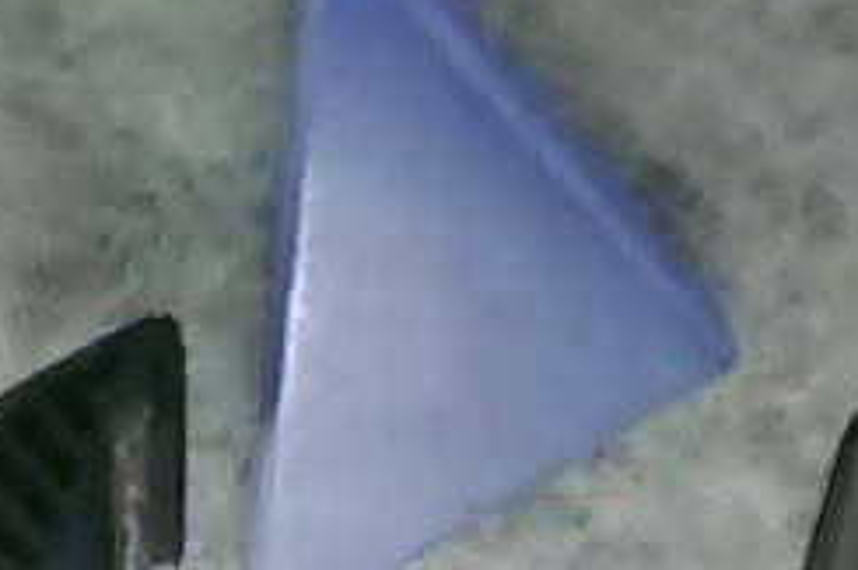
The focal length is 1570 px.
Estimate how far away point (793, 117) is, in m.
0.115
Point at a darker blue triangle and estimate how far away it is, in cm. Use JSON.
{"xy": [450, 281], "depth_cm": 11.5}
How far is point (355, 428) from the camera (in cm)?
12.1
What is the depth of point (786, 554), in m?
0.135
